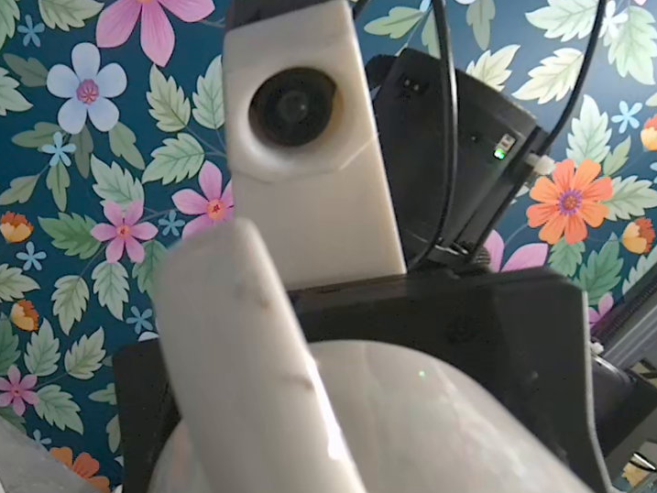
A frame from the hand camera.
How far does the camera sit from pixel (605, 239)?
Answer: Around 82.2 centimetres
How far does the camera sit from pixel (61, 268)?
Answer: Around 68.4 centimetres
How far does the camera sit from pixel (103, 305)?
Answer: Around 70.2 centimetres
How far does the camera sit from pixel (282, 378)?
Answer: Around 7.4 centimetres
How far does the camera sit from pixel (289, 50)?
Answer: Around 16.0 centimetres
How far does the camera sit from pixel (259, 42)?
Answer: Around 15.9 centimetres
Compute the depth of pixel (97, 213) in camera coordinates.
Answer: Around 68.4 centimetres
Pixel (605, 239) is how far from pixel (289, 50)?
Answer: Around 72.9 centimetres
